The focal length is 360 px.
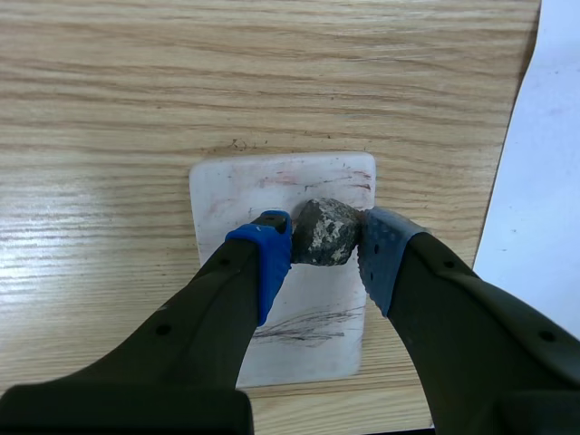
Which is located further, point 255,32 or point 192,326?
point 255,32

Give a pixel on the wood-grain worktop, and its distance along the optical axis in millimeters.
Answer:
[109, 109], 113 millimeters

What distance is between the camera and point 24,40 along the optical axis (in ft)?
0.338

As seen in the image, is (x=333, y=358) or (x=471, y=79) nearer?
(x=471, y=79)

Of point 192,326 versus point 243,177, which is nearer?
point 192,326

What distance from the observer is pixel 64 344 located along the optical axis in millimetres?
150

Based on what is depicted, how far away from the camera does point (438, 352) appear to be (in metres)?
0.092

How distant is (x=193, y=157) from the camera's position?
12.2 centimetres

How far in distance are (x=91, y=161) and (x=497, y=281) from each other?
6.69 inches

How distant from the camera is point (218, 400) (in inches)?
1.92

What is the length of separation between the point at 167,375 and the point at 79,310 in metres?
0.106

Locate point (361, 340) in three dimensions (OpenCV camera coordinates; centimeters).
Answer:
(2.9, 4.9, 14.9)

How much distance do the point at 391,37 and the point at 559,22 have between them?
0.056 m

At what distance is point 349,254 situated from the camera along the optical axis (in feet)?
0.433

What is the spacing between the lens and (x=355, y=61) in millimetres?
114

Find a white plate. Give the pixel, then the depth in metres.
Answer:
[276,335], 0.142 metres

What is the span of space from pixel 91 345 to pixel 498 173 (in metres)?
0.181

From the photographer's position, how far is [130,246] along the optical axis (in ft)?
0.440

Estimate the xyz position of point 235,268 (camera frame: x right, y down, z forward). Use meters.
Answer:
(-0.016, 0.012, 0.096)
